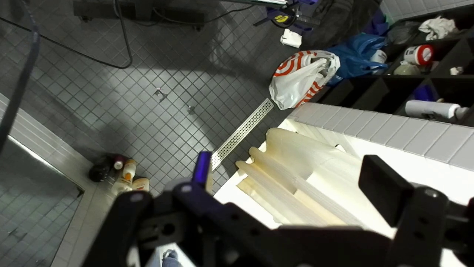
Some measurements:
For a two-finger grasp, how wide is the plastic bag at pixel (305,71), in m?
0.24 meters
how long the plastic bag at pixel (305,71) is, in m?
0.37 meters
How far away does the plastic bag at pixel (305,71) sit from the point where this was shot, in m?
1.39 meters
